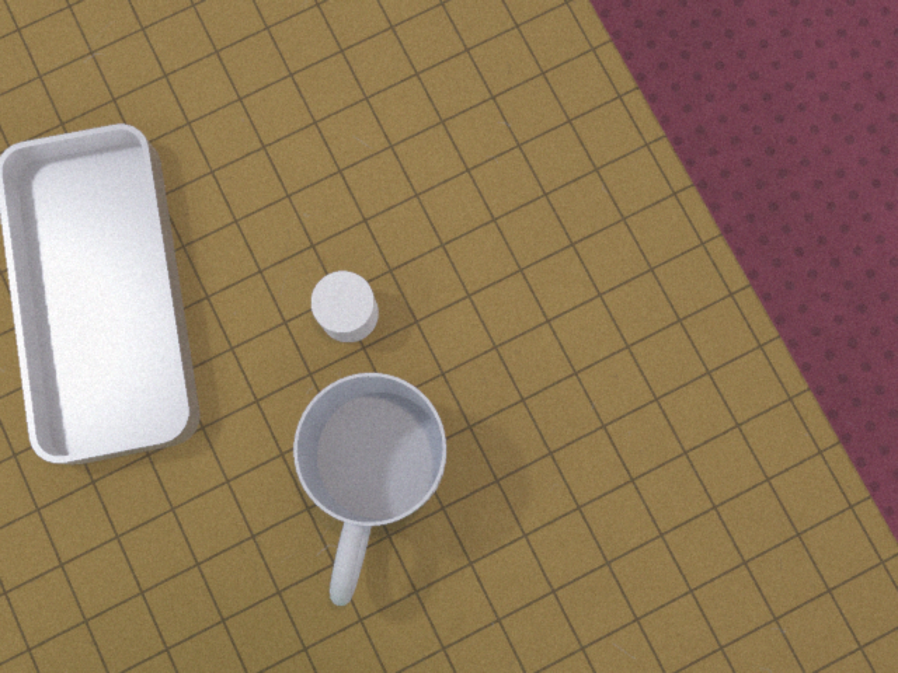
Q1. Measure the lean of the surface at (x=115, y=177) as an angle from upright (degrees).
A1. 90 deg.

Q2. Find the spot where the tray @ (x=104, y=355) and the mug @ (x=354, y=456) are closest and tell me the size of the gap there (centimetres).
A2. 6 cm.

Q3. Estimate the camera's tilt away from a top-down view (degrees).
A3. 10 deg.

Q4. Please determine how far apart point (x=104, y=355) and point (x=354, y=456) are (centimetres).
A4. 14 cm.

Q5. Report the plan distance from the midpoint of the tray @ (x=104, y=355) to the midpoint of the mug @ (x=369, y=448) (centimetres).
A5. 17 cm.

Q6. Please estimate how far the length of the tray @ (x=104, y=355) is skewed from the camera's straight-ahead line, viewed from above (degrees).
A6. 8 deg.

